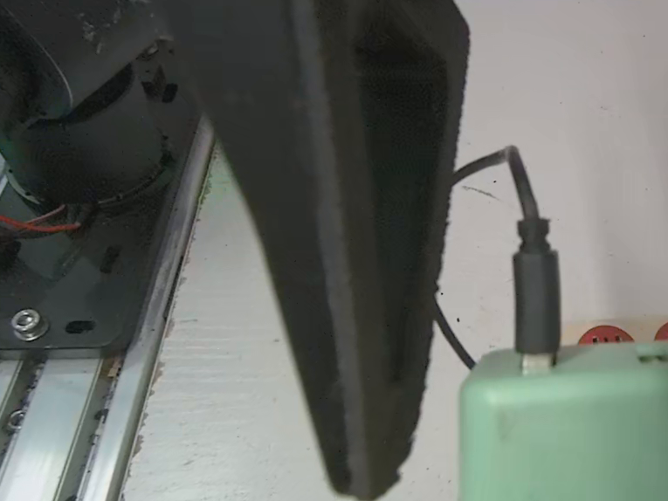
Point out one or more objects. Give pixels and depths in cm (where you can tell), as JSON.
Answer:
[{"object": "green plug adapter", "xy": [599, 489], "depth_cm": 6.9}, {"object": "black cable", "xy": [534, 288]}]

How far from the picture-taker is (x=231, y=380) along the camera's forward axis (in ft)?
1.06

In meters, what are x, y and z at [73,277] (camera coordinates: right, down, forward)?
(-0.112, 0.010, 0.344)

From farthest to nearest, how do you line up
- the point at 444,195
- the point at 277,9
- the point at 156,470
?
the point at 156,470 → the point at 444,195 → the point at 277,9

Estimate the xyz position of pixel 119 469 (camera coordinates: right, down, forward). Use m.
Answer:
(-0.082, 0.086, 0.306)

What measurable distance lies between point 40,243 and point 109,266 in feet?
0.11

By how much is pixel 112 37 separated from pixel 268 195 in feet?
0.74

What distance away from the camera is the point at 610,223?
0.36m

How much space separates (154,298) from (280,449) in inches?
3.84

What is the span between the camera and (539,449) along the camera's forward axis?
72 mm

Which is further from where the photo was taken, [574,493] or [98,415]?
[98,415]

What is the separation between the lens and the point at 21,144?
1.071 feet

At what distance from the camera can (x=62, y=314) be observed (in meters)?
0.34

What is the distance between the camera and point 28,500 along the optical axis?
0.30 metres

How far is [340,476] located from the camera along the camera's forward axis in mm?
78

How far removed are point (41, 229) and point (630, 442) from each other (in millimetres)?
323

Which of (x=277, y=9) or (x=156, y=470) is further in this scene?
(x=156, y=470)

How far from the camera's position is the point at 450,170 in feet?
0.31
